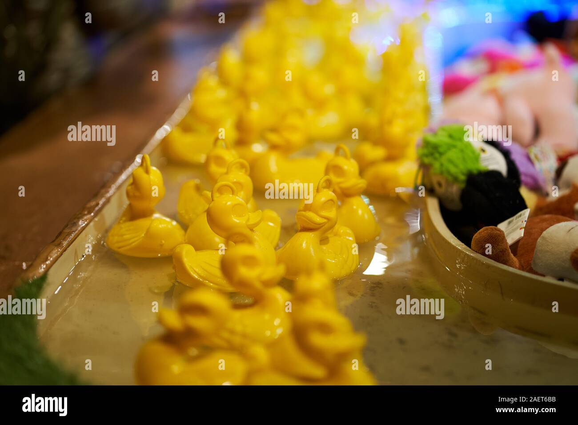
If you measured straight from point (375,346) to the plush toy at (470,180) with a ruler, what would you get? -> They're about 25.7 centimeters apart.
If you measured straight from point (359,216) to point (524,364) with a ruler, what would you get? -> They're about 27.1 centimeters apart.
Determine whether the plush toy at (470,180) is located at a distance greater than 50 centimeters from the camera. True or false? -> true
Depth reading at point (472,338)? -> I'd estimate 86.8 centimeters.
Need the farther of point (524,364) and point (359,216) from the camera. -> Point (359,216) is farther.
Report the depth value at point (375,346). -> Maybe 85.7 centimeters.
